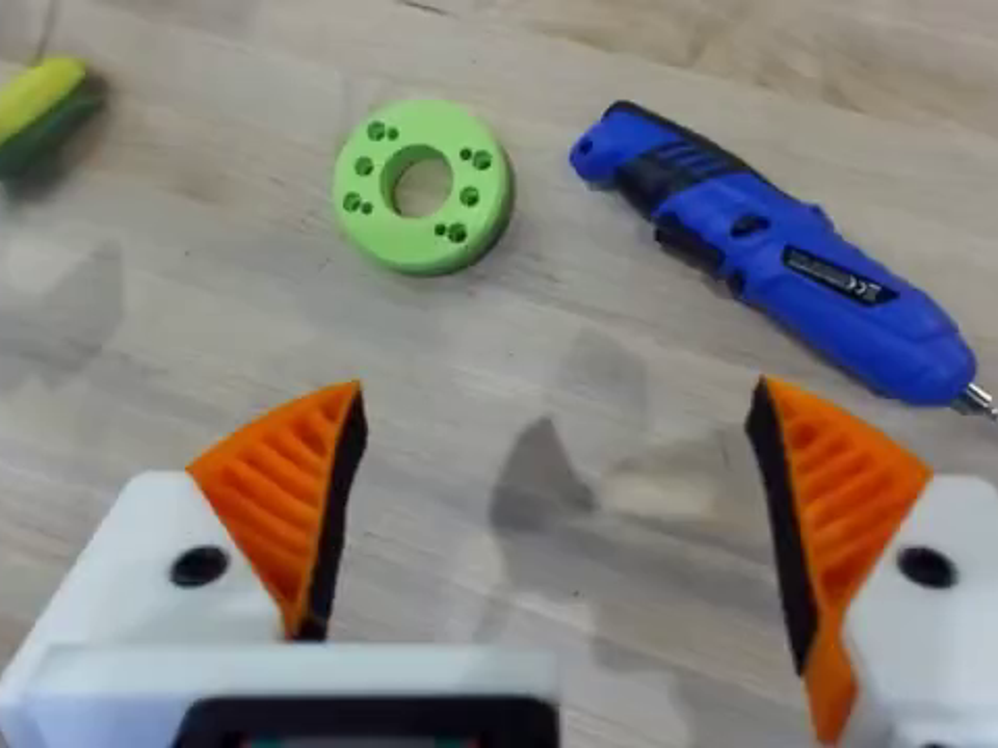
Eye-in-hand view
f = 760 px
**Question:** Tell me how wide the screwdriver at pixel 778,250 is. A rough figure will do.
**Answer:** Close to 5 cm.

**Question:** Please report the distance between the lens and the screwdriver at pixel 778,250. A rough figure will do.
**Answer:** Estimated at 33 cm.

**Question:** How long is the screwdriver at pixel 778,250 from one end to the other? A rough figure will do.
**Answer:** That's around 23 cm.

